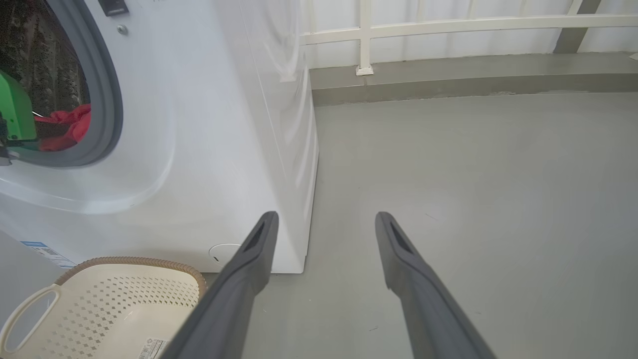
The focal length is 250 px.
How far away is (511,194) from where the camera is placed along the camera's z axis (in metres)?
0.598

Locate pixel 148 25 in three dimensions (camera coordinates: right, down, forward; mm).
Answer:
(-148, -150, 208)

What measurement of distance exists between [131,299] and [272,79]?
505 mm

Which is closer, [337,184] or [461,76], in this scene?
[337,184]

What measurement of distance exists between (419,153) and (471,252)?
1.165 feet

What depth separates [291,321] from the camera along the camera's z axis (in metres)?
0.449

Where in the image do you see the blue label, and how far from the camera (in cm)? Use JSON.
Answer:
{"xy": [43, 252], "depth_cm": 50.0}

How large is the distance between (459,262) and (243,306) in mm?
535

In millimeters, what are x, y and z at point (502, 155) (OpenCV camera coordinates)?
(540, -121, 699)

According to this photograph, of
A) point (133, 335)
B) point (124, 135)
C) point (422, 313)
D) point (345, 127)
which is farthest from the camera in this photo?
point (345, 127)

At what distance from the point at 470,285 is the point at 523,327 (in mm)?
98

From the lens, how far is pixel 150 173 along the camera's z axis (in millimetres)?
334

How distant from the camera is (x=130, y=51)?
226mm

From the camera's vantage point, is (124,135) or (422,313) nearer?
(422,313)

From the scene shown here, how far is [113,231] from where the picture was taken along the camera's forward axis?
0.414 m

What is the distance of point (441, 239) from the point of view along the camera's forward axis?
53.4 centimetres

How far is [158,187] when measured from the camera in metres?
0.329

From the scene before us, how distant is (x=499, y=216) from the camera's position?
556 millimetres
